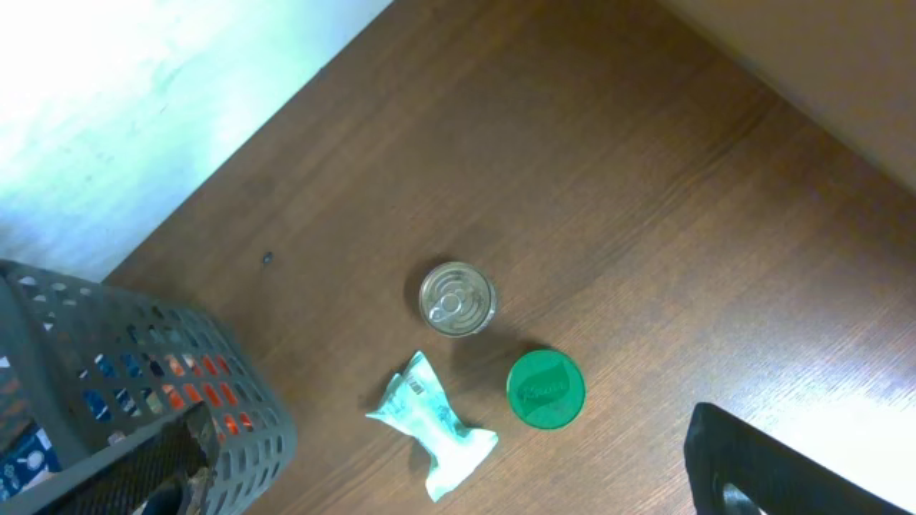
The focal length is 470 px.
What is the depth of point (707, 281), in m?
0.45
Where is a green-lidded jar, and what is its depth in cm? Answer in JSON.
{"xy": [546, 385], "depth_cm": 38.8}
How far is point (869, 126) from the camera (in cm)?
41.3
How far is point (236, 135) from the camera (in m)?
0.58
